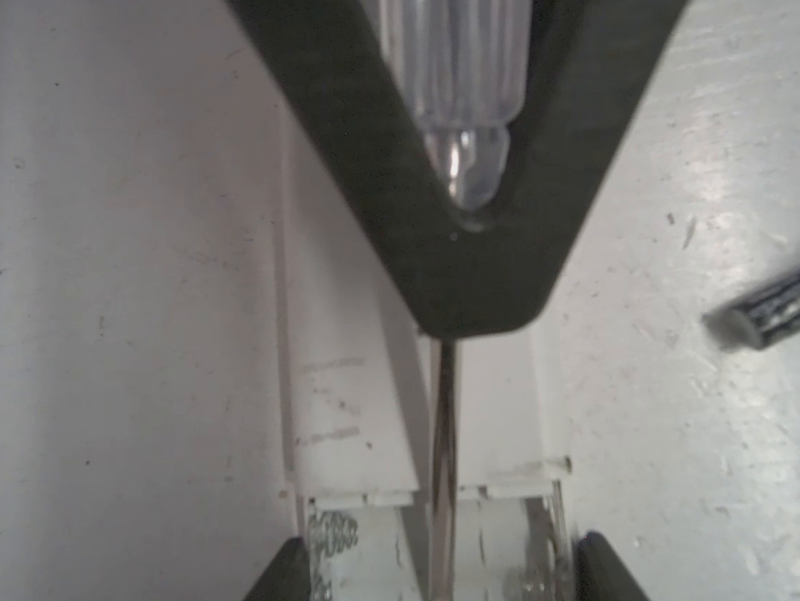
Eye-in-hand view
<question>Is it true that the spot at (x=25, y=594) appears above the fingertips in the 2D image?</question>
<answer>No.</answer>
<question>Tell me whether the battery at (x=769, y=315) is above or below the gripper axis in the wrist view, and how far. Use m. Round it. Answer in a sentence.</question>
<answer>To line the gripper up with the battery in its own frame, it must move 0.04 meters up.</answer>
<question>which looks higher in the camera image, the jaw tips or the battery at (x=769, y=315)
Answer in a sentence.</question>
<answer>In the camera image, the battery at (x=769, y=315) appears higher than the jaw tips.</answer>
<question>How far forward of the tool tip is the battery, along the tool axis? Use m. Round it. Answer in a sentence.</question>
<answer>The remaining forward travel before the fingers are even with the battery is 0.02 meters.</answer>
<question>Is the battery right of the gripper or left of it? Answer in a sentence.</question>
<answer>The side of the gripper that the battery is on is the right.</answer>
